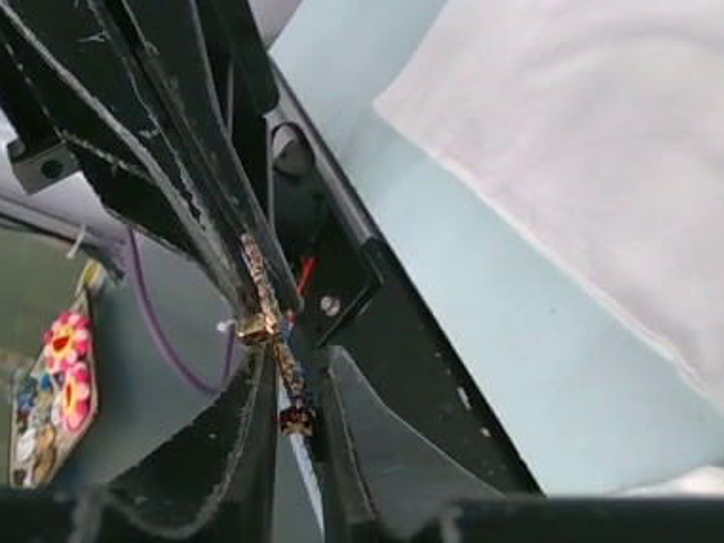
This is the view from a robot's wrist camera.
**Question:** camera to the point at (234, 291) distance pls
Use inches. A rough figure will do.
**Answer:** About 6in

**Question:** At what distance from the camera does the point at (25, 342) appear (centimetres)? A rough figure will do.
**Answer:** About 98cm

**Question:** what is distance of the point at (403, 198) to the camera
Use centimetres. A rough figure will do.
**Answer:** About 51cm

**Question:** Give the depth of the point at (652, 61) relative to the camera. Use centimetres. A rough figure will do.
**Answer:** About 39cm

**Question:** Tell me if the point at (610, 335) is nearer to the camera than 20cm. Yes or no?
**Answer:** No

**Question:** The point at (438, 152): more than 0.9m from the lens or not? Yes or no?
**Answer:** No

